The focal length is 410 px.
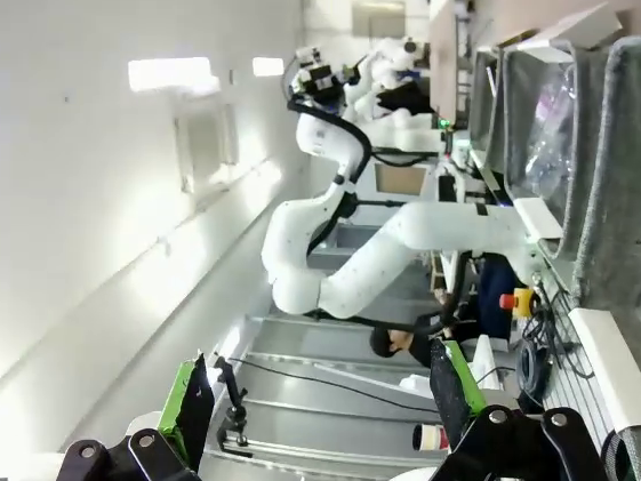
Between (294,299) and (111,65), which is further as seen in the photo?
(111,65)

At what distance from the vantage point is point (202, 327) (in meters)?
2.862

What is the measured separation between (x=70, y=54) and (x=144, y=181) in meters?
0.848

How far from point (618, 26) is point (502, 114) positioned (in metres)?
0.298

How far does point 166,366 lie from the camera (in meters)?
2.389

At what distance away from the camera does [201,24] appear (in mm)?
2611

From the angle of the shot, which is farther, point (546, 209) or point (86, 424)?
point (86, 424)

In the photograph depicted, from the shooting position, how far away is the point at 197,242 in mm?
2710

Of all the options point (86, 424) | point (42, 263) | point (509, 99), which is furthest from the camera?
point (86, 424)

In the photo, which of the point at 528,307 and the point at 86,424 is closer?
the point at 528,307

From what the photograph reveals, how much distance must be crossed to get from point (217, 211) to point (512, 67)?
266.4 centimetres

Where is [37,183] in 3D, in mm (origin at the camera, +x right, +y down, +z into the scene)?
(-1156, -248, 1417)

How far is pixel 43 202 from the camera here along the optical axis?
145.9 centimetres

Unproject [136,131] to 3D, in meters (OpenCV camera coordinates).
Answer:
(-0.994, -0.600, 2.060)

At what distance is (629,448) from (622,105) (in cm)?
23.2

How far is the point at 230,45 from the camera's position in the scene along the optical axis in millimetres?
3086

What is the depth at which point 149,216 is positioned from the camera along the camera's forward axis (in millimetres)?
2221

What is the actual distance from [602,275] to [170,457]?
0.336m

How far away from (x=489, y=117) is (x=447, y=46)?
4.121 feet

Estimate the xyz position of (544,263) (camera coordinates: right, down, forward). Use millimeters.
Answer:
(491, 46, 821)

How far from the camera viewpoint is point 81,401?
163.7cm

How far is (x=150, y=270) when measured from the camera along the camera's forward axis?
7.281 ft

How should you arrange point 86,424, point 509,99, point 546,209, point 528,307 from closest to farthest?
point 546,209 < point 509,99 < point 528,307 < point 86,424
